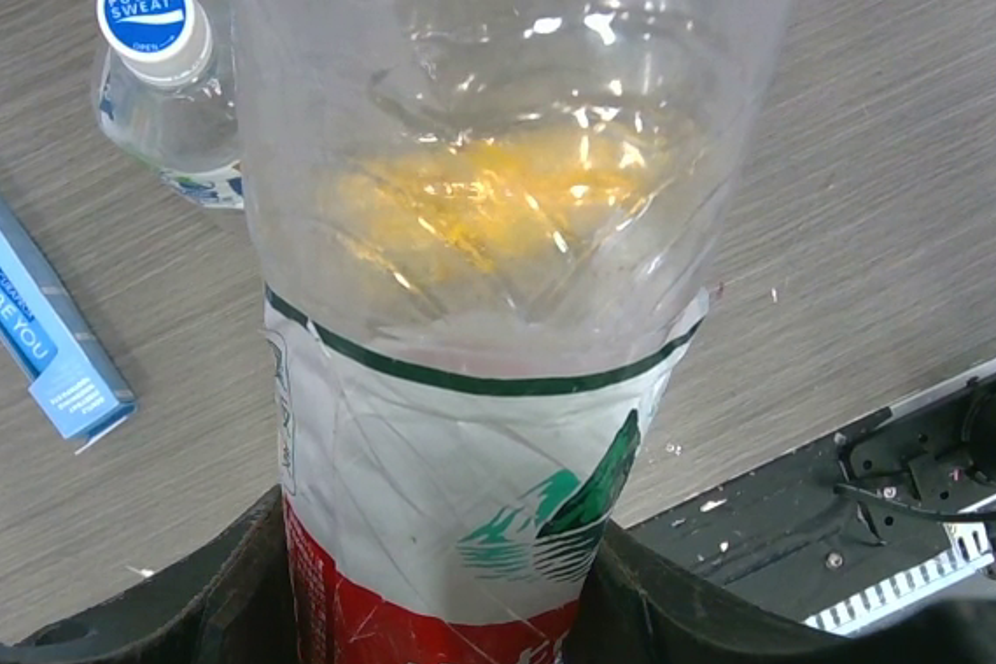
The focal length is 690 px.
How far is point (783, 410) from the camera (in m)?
0.44
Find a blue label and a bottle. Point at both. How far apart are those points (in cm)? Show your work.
Blue label: at (147, 25), depth ≈ 20.7 cm
Bottle: at (161, 100), depth ≈ 23.1 cm
Offset across the image ≈ 1.3 cm
Depth offset = 23.1 - 20.7 = 2.4 cm
Straight-line distance = √(offset across the image² + depth offset²) = √(1.3² + 2.4²) = 2.7 cm
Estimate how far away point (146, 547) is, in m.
0.42
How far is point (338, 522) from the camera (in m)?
0.09
